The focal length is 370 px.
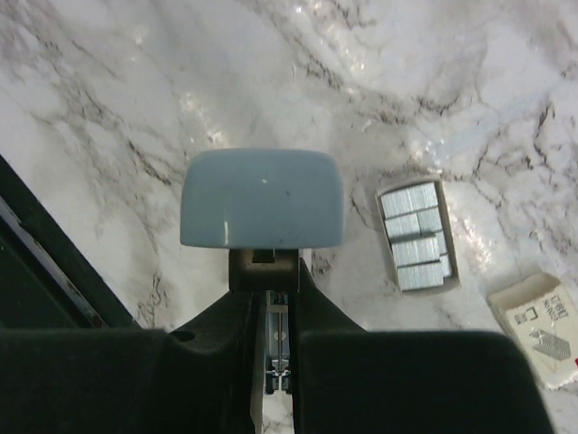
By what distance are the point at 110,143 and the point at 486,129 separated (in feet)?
0.623

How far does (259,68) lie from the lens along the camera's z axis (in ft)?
0.581

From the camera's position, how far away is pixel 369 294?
0.200 meters

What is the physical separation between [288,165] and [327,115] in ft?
0.301

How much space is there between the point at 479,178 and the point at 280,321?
12.3 cm

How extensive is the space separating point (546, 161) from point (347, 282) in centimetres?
11.4

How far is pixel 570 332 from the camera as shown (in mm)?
176

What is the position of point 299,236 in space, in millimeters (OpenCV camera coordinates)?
(3, 5, 96)

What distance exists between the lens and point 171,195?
19.9 centimetres

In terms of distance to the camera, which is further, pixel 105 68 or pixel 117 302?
pixel 117 302

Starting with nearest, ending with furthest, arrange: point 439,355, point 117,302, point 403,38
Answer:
point 439,355 → point 403,38 → point 117,302

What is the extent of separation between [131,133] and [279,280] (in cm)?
13.6

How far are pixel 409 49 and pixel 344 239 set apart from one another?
3.78 inches

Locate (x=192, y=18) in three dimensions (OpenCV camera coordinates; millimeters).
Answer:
(-46, -94, 175)

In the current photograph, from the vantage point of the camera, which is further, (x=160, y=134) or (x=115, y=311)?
(x=115, y=311)

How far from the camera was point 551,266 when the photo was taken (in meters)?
0.185

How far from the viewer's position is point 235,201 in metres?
0.095

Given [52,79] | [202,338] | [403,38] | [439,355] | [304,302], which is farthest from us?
[52,79]

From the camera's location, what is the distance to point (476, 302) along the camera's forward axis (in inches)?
7.67

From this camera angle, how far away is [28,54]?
18.8 centimetres

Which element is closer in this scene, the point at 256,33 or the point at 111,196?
the point at 256,33

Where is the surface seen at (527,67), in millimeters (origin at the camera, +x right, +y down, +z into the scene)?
(108, -68, 164)

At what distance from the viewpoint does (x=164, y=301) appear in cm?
21.6
